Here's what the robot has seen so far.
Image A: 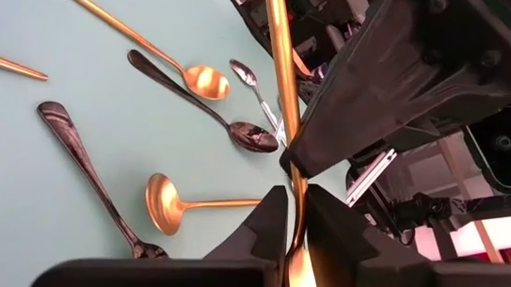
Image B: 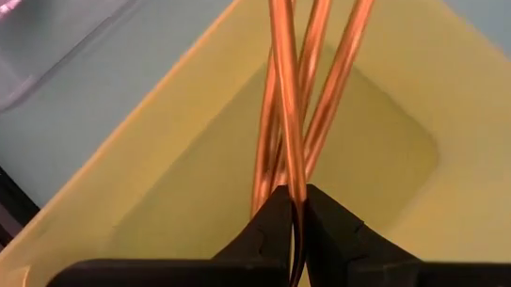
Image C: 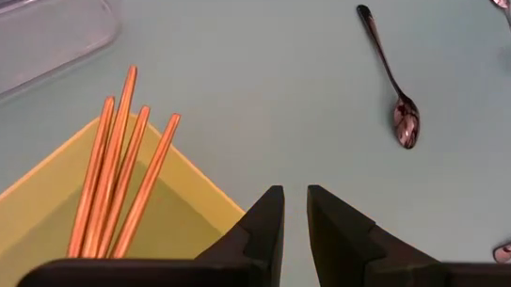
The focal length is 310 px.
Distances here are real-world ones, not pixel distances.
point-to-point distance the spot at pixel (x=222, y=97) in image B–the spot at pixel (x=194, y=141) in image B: 0.028 metres.
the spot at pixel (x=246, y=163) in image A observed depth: 0.374 metres.
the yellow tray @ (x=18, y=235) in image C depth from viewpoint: 0.182 metres.
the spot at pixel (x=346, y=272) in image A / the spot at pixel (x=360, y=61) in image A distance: 0.069 metres.
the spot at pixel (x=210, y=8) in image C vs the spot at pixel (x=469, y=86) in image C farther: The spot at pixel (x=469, y=86) in image C.
